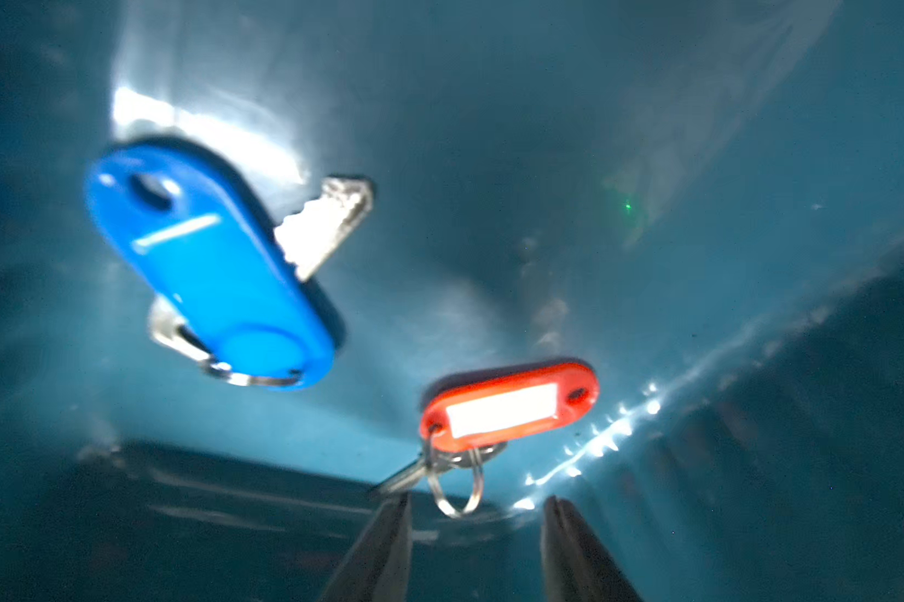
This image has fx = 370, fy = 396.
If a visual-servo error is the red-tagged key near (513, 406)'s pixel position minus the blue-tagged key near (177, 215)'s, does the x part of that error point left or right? right
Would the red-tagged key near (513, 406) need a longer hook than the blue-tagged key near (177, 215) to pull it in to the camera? yes
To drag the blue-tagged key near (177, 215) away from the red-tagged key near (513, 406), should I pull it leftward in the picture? yes
